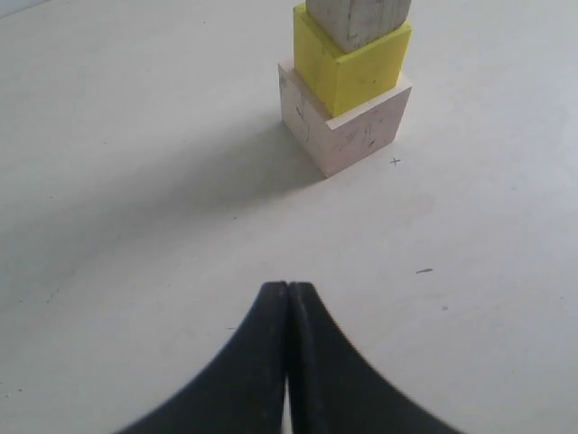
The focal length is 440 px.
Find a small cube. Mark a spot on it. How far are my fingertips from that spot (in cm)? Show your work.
Where the fingertips would meet: at (293, 315), depth ≈ 12.0 cm
Small cube: at (344, 80), depth ≈ 31.0 cm
Forward = object depth − fingertip depth = 31.0 − 12.0 = 19.0 cm
Right of the fingertips ≈ 3.8 cm
Down from the fingertips ≈ -11.3 cm
Total distance = √(forward² + right² + down²) = √(19.0² + 3.8² + (-11.3)²) = 22.4 cm
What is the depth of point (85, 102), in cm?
46.0
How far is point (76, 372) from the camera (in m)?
0.34
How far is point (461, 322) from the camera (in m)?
0.35
